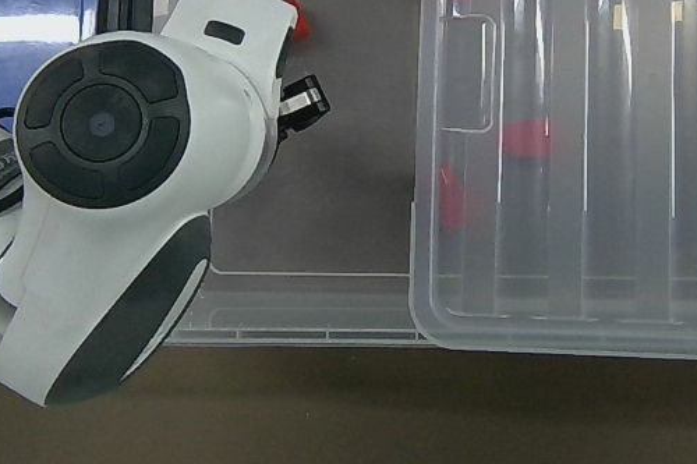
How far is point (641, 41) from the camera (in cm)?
68.5
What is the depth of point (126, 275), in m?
0.419
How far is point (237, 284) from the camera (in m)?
0.839
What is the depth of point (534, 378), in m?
0.834
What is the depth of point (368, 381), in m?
0.829
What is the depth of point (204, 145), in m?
0.406
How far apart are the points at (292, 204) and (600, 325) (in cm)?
30.4
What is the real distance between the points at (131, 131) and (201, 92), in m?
0.036
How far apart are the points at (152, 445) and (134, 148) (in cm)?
52.8
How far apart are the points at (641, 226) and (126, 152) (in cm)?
40.5
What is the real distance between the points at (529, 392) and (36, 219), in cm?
54.9
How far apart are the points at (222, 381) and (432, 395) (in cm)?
18.4
